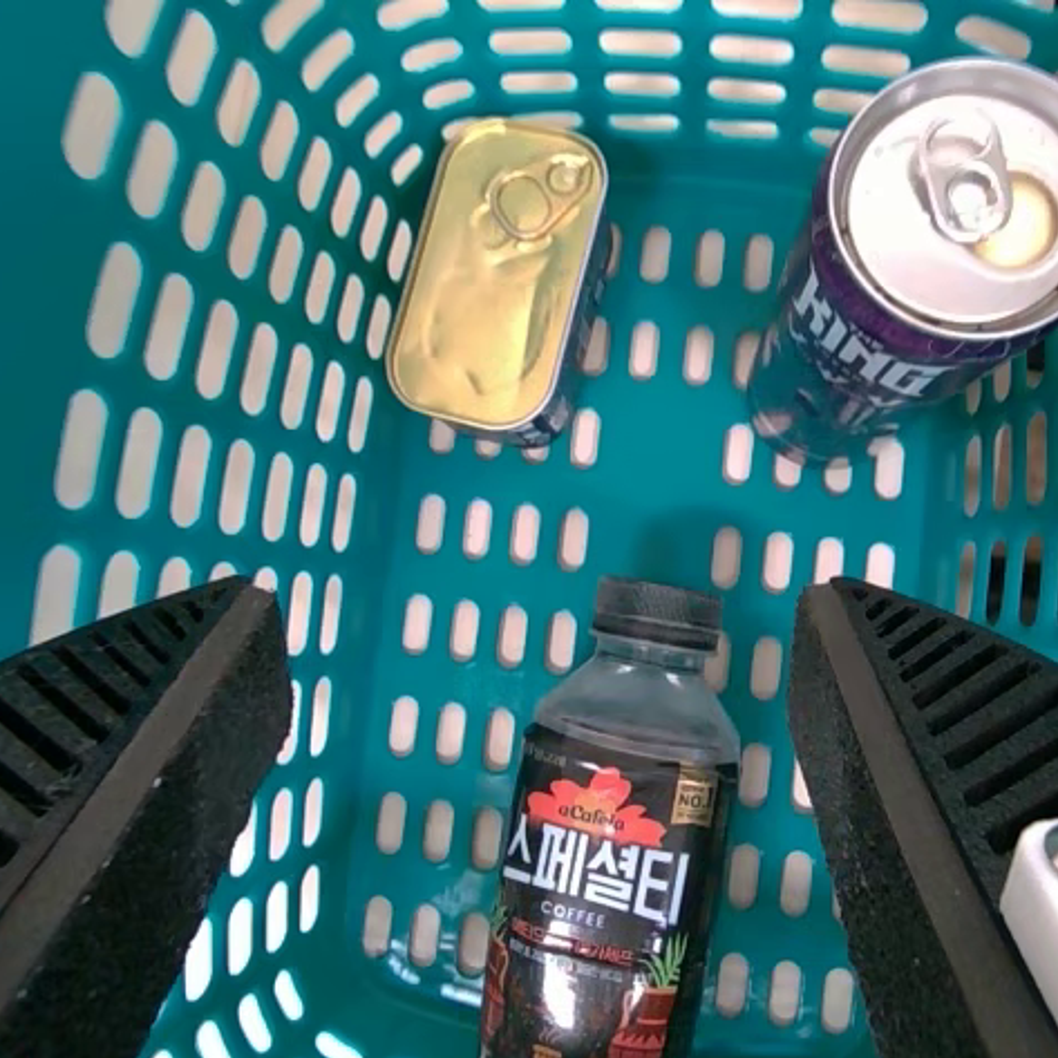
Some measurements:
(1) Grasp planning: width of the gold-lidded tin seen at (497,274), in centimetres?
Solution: About 5.6 cm
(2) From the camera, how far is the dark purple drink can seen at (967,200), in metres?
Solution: About 0.167 m
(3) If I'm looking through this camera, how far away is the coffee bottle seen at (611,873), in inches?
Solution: About 9.5 in
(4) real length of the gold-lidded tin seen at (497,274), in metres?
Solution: About 0.105 m
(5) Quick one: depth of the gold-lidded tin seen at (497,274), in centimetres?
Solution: About 28.0 cm
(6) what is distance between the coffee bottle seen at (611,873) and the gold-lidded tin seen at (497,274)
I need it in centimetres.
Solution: About 18.5 cm
